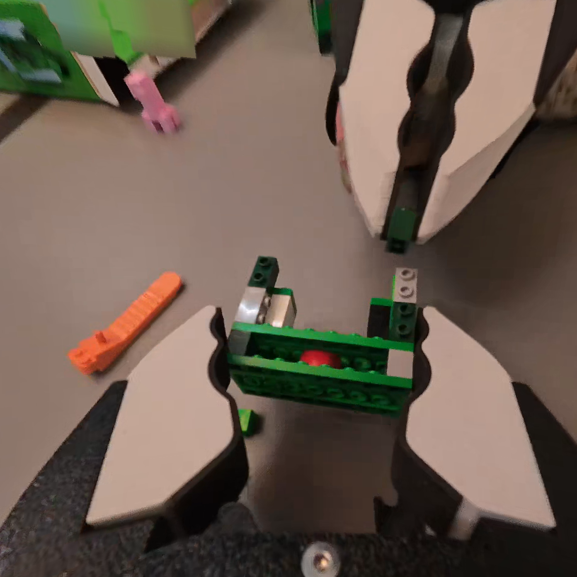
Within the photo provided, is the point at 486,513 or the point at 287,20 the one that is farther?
the point at 287,20

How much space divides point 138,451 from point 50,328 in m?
0.185

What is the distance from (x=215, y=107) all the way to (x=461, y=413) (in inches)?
13.12

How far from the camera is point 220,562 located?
0.149ft

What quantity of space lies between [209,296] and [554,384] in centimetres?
18.2

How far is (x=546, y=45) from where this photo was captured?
11.5cm

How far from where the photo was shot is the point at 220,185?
26.2cm

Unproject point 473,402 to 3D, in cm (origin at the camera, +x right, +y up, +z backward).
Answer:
(4.6, -2.8, -7.6)

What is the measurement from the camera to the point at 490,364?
0.088 meters

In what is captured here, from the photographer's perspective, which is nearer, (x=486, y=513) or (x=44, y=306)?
(x=486, y=513)

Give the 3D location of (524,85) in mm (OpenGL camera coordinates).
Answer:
(78, 65, -112)

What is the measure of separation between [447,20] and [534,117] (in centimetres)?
13.2

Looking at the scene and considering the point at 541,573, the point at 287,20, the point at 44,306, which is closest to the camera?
the point at 541,573

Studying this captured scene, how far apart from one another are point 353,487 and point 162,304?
0.144 meters

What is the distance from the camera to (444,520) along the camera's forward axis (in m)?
0.059

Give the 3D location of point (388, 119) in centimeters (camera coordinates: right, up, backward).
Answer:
(3.5, 5.6, -12.0)

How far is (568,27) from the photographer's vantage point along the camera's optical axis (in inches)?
4.53

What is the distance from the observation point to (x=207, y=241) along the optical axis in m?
0.231

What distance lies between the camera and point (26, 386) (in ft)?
0.637

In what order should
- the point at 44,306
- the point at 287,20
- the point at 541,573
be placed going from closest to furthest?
the point at 541,573 → the point at 44,306 → the point at 287,20

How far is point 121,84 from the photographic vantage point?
1.189ft

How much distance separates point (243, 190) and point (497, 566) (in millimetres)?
246
